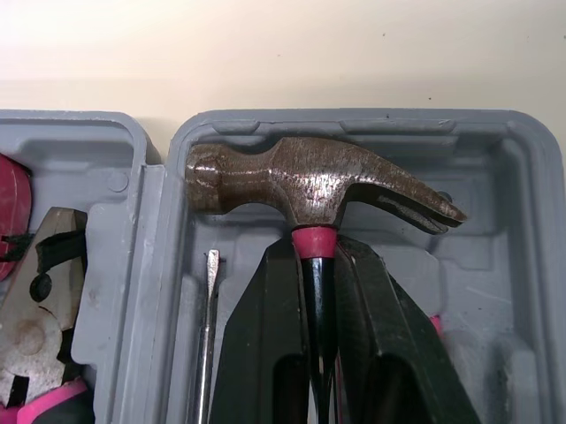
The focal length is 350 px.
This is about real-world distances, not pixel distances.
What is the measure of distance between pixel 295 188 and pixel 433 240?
5.0 centimetres

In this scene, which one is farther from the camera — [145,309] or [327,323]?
[145,309]

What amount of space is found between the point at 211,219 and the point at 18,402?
8.3 centimetres

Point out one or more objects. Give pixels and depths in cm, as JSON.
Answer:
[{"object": "hammer", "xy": [309, 180], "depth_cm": 9.3}, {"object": "grey tool case", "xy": [523, 221], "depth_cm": 10.0}, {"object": "slim driver", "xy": [210, 335], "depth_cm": 10.5}, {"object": "pliers", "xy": [30, 326], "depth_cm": 11.3}]

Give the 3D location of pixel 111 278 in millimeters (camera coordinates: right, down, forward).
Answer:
(-55, 21, 112)

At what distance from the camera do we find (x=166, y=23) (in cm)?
14.7

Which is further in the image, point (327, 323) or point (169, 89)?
point (169, 89)

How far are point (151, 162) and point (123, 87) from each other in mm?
45

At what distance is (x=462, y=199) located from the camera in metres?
0.113

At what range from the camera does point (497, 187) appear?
4.31 inches

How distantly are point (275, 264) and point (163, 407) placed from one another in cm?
5.7

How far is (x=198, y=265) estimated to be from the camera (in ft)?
0.367

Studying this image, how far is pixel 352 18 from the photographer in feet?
0.454

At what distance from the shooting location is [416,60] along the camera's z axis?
0.130 m

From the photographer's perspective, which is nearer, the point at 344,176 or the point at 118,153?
the point at 344,176

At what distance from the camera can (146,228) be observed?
0.112m

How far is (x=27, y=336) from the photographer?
0.112 m

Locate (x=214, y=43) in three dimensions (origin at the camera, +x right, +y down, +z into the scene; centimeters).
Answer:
(-2.8, -7.0, 14.2)
